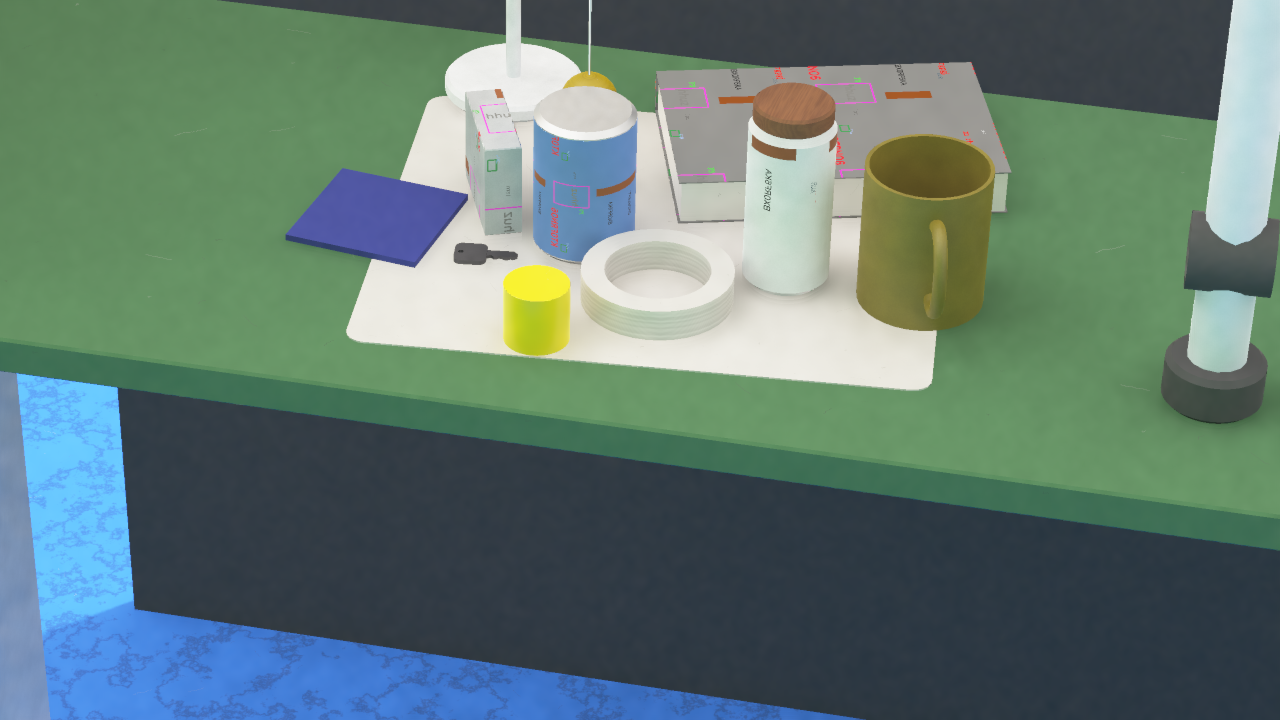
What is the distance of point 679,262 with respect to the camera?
95.75 inches

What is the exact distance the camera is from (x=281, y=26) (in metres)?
2.733

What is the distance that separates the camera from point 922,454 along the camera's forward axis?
7.409 feet

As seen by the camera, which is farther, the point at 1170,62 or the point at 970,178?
the point at 1170,62

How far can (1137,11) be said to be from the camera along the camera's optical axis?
2936mm

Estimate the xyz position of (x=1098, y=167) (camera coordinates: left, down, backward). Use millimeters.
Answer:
(-348, -146, -2576)

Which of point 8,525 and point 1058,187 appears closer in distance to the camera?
point 1058,187

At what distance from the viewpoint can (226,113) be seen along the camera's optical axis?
261.5 centimetres

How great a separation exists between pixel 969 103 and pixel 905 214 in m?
0.274

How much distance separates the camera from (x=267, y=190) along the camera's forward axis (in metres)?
2.521

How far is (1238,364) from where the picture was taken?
2.286 m

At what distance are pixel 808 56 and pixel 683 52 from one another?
114mm

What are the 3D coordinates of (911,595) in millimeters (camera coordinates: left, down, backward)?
(-267, 232, -3333)

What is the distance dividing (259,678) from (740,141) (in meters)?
1.156

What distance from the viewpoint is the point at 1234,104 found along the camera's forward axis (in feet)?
7.183

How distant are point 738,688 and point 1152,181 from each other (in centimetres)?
104.0

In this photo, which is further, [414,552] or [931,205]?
[414,552]
